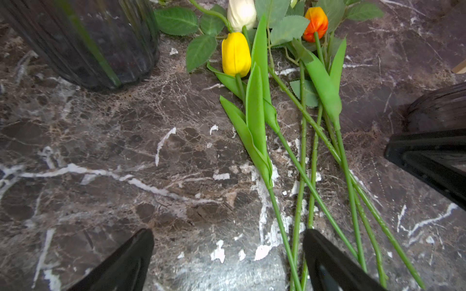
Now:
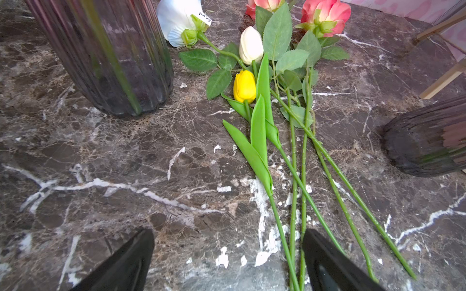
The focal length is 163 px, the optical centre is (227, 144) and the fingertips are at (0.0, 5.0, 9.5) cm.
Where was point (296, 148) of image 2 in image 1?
[306, 130]
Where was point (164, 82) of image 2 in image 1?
[147, 47]
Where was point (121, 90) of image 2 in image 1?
[91, 57]
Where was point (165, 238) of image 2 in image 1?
[153, 231]
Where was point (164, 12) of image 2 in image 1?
out of view
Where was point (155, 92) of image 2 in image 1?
[136, 60]
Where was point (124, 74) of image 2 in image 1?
[92, 37]
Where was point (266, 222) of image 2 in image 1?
[268, 213]
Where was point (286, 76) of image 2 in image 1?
[296, 44]
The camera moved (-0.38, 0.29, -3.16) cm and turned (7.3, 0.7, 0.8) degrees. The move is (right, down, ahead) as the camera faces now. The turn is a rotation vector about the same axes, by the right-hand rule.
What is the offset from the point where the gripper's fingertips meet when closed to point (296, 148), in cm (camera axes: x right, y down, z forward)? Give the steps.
In image 1: (306, 130)
Lens distortion: small
Without the rotation = (306, 130) rotated by (-7.3, -0.7, -0.8) degrees = (303, 150)
Parallax in x = 303 − 296 = 7 px, too small to triangulate
Depth ≈ 24.7 cm
Right of the camera = (x − centre x) × depth ÷ focal length = (296 − 227) × 24.7 ÷ 163 = 10.5 cm
Down from the camera = (y − centre y) × depth ÷ focal length = (148 − 144) × 24.7 ÷ 163 = 0.6 cm
Offset = (right, down, depth) − fingertips = (10.5, 0.6, 24.7) − (0.0, 5.0, 9.5) = (10.5, -4.4, 15.2) cm
If I closed now, would that point be between the fingertips? no
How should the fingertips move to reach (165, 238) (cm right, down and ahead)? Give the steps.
In image 1: (153, 231)
Lens distortion: small
Without the rotation = (153, 231) rotated by (-7.3, -0.7, -0.8) degrees = (146, 262)
Parallax in y = 262 − 238 = 24 px
Pixels from centre = 262 − 144 = 118 px
Depth = (focal length × move down − pixels from centre × move ahead) ÷ parallax = (163 × 0.29 − 118 × (-3.16)) ÷ 24 = (47.27 − (-372.88)) ÷ 24 = 420.15 ÷ 24 = 17.5 cm
Right of the camera ≈ -6.7 cm
Down from the camera ≈ 9.4 cm
Offset = (right, down, depth) − fingertips = (-6.7, 9.4, 17.5) − (0.0, 5.0, 9.5) = (-6.7, 4.4, 8.0) cm
If I closed now, would that point be between the fingertips? no
